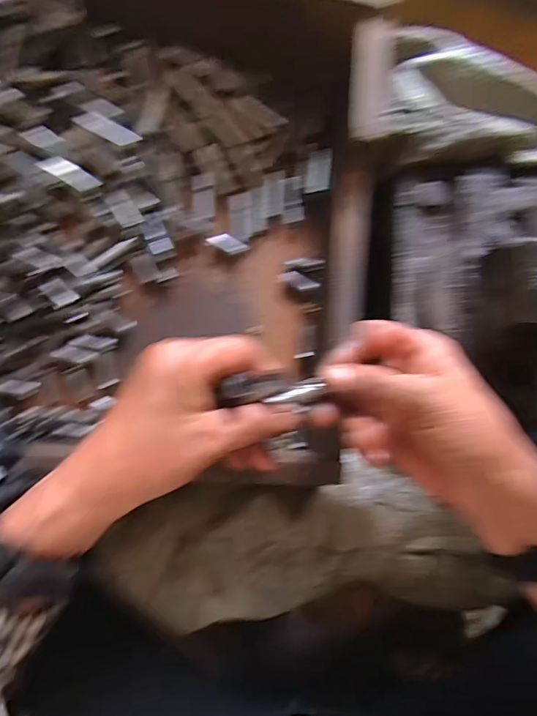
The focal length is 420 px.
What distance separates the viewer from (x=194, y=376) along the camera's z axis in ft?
0.685

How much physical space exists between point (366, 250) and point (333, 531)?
8.39 inches

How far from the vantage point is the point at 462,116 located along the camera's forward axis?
318mm

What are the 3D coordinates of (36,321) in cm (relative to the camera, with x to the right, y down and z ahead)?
(-16.5, -2.6, 30.2)

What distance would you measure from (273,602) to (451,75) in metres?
0.432

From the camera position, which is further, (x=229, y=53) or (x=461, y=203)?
(x=229, y=53)

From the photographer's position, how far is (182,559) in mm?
315

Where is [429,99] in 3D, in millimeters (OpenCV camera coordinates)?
(122, -197, 323)

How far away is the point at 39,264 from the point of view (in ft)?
0.997

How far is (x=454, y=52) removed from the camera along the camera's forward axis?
327 millimetres

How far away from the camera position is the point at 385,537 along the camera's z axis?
1.068ft

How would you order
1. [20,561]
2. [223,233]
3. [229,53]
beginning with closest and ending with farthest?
[20,561], [223,233], [229,53]

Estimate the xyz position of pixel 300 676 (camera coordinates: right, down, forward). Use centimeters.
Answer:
(3.9, 39.3, 52.2)

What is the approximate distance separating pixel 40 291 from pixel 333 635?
55.0 centimetres

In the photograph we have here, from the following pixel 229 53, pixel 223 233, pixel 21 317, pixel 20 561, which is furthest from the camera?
pixel 229 53

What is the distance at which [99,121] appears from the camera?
30.0 centimetres

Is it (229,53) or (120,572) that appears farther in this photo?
(229,53)

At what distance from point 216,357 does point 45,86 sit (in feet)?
0.768

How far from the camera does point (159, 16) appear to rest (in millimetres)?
355

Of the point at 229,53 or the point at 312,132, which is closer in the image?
the point at 312,132

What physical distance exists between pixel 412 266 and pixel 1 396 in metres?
0.315

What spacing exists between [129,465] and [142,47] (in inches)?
11.59

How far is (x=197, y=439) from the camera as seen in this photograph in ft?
0.707
